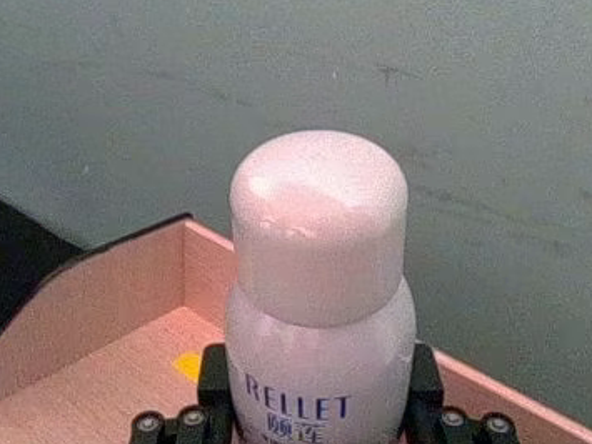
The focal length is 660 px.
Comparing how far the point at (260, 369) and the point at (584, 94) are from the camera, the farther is the point at (584, 94).
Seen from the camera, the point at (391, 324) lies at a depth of 13 cm.
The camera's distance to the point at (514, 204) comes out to 32 cm.
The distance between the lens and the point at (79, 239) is 59 cm.
